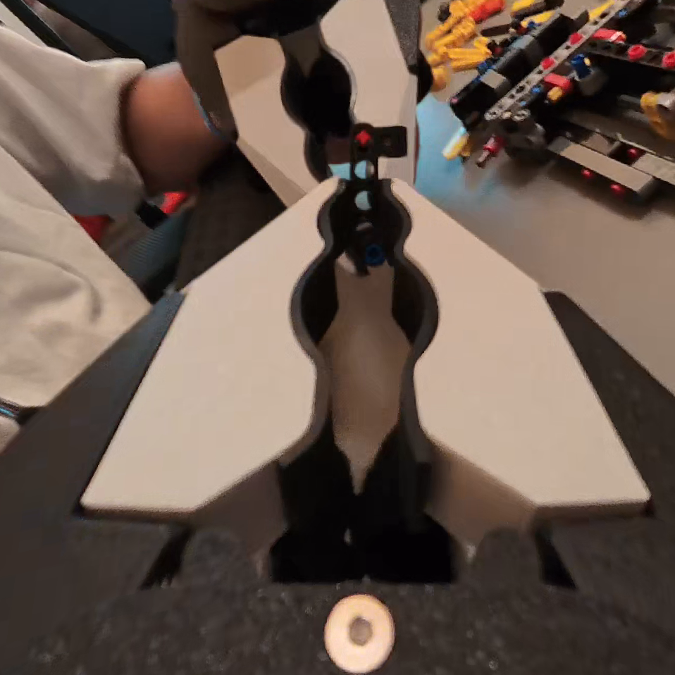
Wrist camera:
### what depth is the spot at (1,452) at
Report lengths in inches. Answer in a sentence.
The spot at (1,452) sits 3 inches from the camera.

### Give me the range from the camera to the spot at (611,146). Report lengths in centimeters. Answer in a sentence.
Seen from the camera, the spot at (611,146) lies at a depth of 21 centimeters.

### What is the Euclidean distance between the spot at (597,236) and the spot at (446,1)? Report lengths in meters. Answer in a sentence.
The segment joining the spot at (597,236) and the spot at (446,1) has a length of 0.30 meters.

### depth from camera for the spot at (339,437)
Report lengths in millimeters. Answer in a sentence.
From the viewpoint of this photo, the spot at (339,437) is 229 millimeters away.

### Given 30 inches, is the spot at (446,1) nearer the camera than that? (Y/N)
Y

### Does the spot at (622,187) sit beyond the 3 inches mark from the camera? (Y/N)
Y

